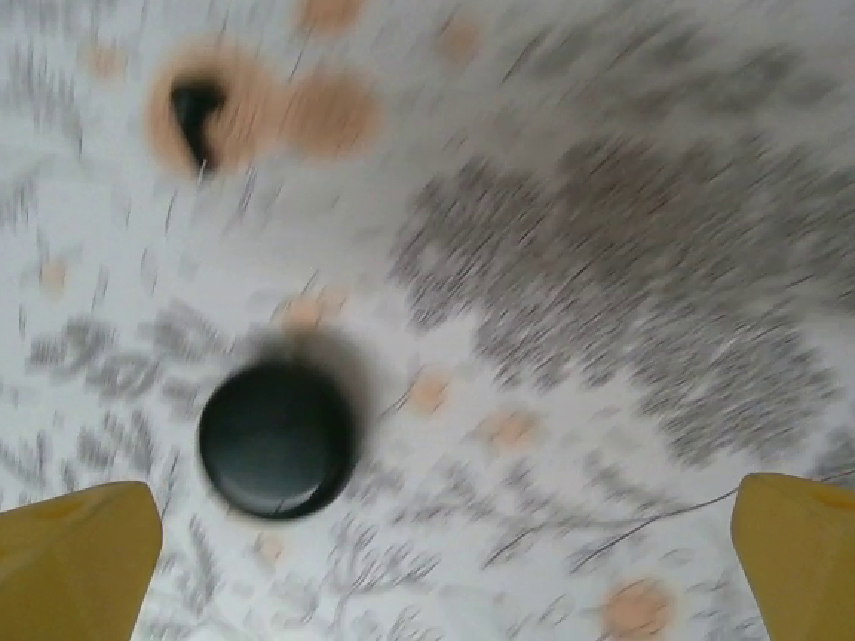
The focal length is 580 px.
Query: A gripper heading camera-left to come level with the small black earbud at column 195, row 100 halts here. Which error is this, overshot or stopped short?
Result: stopped short
Query: If a marble started at the black disc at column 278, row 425 and rolled straight toward the left edge of the photo, would it cross the photo's centre line?
Result: no
Query: Splitting the image down the middle, would the right piece hold more or less of the black disc than the left piece?
Result: less
